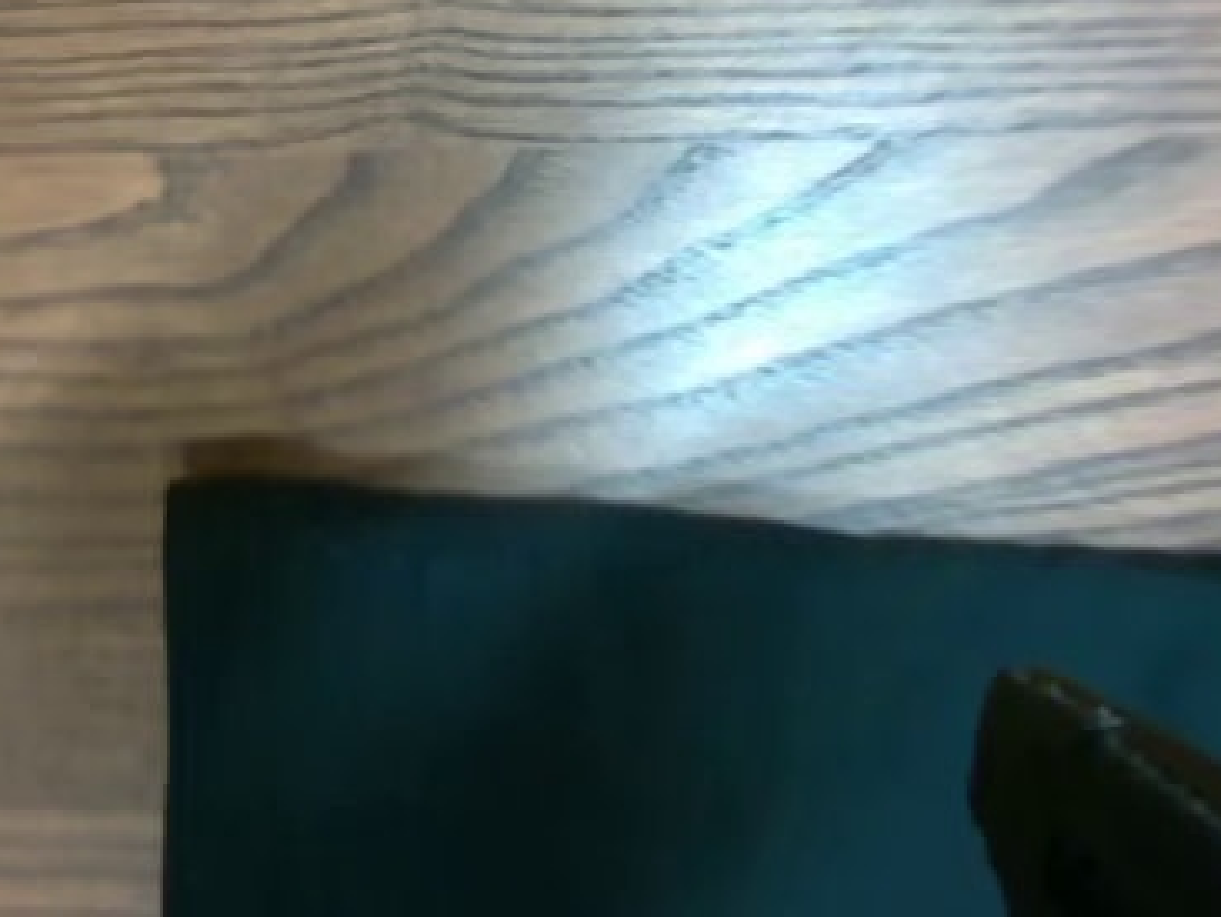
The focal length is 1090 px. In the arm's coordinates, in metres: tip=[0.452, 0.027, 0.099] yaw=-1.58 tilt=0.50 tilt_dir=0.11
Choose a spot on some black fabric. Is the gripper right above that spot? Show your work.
Black fabric: at (535, 705)
Going straight down, the gripper lands at: (495, 525)
Offset right in the image ≈ 0.008 m
Offset up in the image ≈ -0.033 m
Image right, in the arm's axes = (cos(yaw), sin(yaw)) = (cos(-1.58), sin(-1.58)) = (-0.009, -1.000)
Image up, in the arm's axes = (-sin(yaw), cos(yaw)) = (1.000, -0.009)
Move = offset right * image right + offset up * image up = 0.008 * (-0.009, -1.000) + (-0.033) * (1.000, -0.009) = (-0.033, -0.008) m
Goal = tip + move = (0.452, 0.027) + (-0.033, -0.008) = (0.419, 0.019) m
Length of the move = sqrt((-0.033)^2 + (-0.008)^2) = 0.034 m
Lined up (within 0.02 m)? 0.034 >= 0.02, so no
